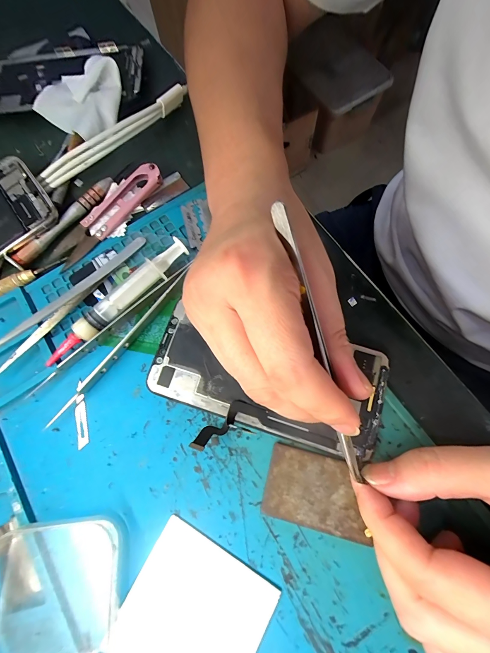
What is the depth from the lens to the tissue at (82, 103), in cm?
22.3
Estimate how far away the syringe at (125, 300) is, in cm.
17.9
